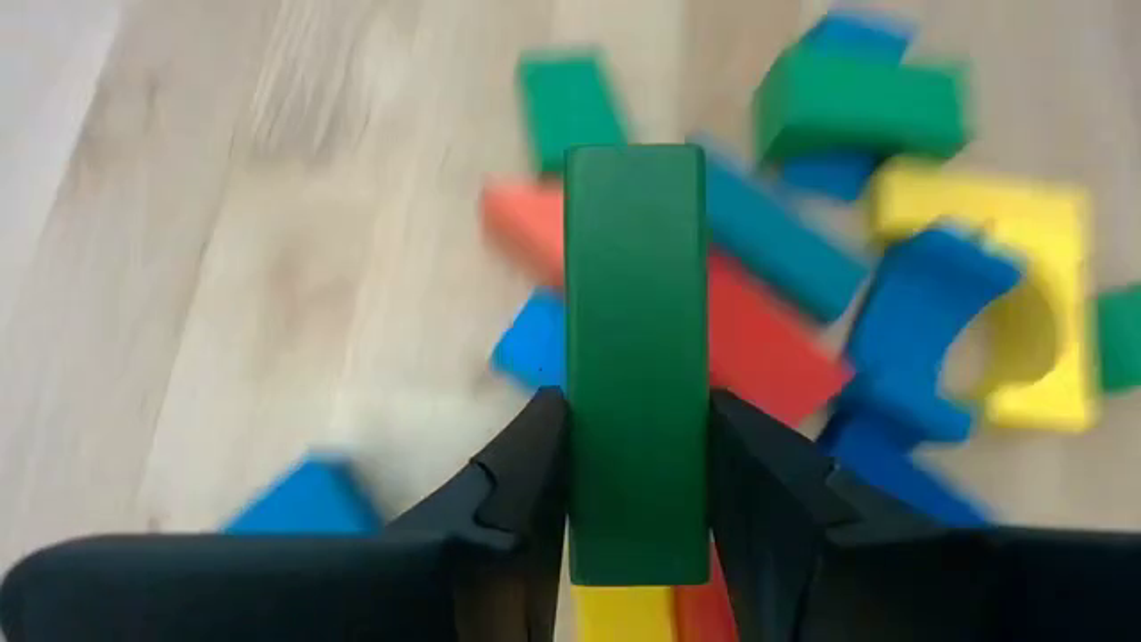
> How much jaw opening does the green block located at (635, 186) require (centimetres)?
Around 2.3 centimetres across.
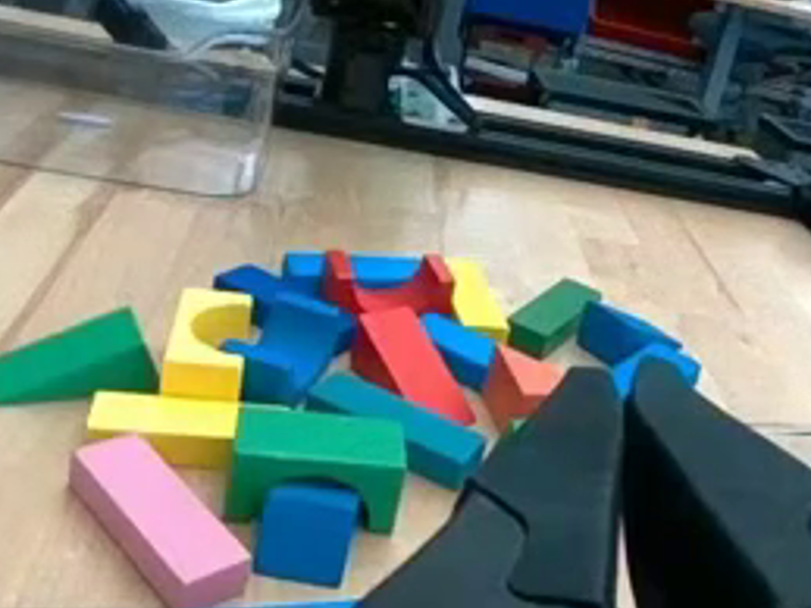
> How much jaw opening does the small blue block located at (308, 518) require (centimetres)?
Around 3.1 centimetres across.
